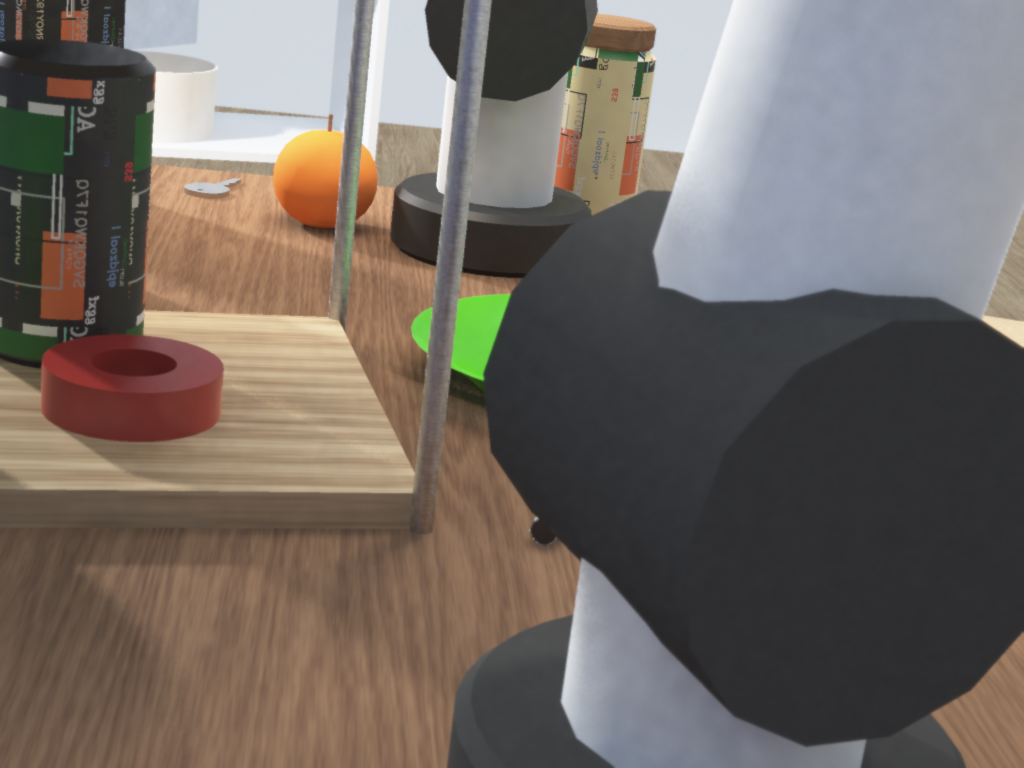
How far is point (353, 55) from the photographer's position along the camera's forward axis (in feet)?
2.456

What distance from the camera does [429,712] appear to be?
1.601 ft

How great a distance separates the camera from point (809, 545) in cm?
35.3

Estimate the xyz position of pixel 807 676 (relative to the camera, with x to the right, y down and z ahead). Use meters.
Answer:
(0.063, 0.063, 0.365)

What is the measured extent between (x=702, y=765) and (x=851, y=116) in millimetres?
151

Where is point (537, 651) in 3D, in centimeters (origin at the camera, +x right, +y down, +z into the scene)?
(0.7, 7.1, 45.6)

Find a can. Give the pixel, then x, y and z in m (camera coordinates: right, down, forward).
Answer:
(72, 193), at (-0.169, -0.073, 0.654)

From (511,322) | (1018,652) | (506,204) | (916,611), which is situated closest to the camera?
(916,611)

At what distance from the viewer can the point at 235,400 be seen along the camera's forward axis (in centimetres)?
67.1

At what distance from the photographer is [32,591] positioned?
1.737 ft

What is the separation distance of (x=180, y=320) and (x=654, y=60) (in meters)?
0.404

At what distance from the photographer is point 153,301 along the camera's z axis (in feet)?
2.716

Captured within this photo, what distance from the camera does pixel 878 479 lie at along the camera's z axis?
35.4 cm

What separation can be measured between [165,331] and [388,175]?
12.735 feet

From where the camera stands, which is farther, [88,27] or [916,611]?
[88,27]

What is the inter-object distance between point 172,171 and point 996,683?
70.4cm

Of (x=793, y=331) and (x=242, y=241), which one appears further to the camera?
(x=242, y=241)

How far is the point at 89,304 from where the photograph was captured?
26.44 inches
